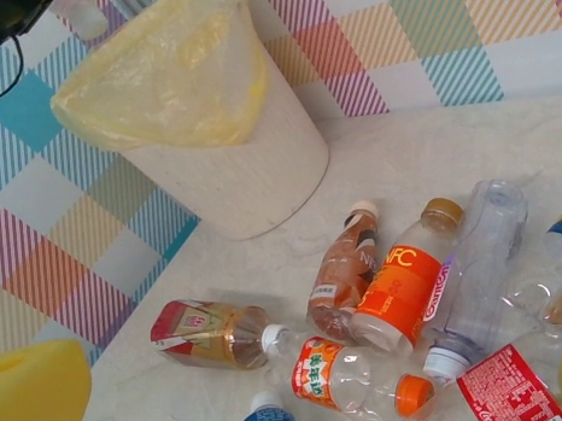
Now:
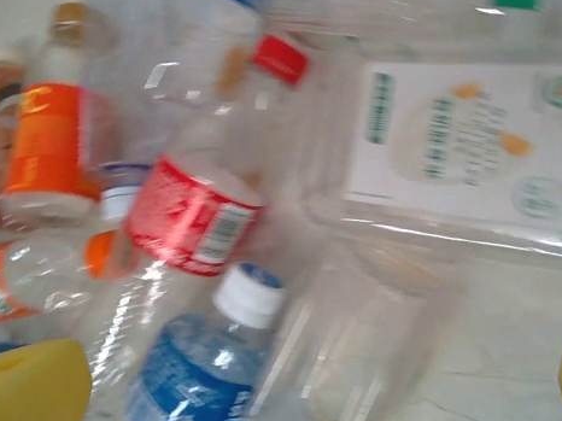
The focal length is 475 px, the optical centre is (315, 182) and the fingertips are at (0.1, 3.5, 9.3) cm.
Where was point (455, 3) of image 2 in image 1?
out of view
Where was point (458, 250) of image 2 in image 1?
out of view
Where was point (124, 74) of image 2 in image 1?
[478, 267]
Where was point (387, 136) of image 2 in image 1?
out of view
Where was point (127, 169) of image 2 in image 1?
[457, 338]
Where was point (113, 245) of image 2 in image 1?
[439, 395]
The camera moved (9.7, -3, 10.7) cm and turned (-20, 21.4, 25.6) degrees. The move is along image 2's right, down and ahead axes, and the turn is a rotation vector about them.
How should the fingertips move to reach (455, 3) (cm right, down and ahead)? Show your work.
Match in image 1: out of view, so can't triangulate
Depth ≈ 20.8 cm
Right of the camera = (x - centre x) · depth / focal length = (455 - 315) · 20.8 / 475 = 6.1 cm
Down from the camera = (y - centre y) · depth / focal length = (3 - 182) · 20.8 / 475 = -7.8 cm
Offset = (right, down, depth) - fingertips = (6.1, -7.8, 20.8) - (0.1, 3.5, 9.3) = (6.0, -11.3, 11.5) cm
Between the fingers? no
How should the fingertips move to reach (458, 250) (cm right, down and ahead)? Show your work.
Match in image 1: out of view, so can't triangulate
Depth ≈ 22.6 cm
Right of the camera = (x - centre x) · depth / focal length = (458 - 315) · 22.6 / 475 = 6.8 cm
Down from the camera = (y - centre y) · depth / focal length = (250 - 182) · 22.6 / 475 = 3.2 cm
Offset = (right, down, depth) - fingertips = (6.8, 3.2, 22.6) - (0.1, 3.5, 9.3) = (6.7, -0.3, 13.3) cm
Between the fingers? no
